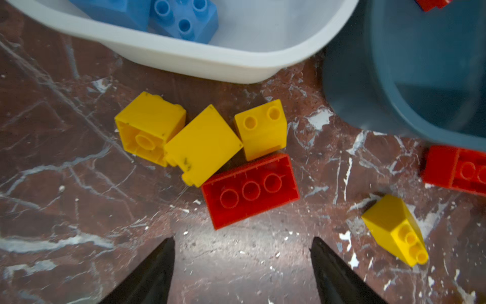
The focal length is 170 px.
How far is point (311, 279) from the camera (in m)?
0.15
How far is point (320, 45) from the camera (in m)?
0.07
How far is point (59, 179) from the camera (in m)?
0.13
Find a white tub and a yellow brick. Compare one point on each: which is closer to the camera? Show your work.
White tub: at (250, 33), depth ≈ 13.0 cm
Yellow brick: at (150, 120), depth ≈ 10.5 cm
Compare the depths: 10.5 < 13.0
Closer: yellow brick
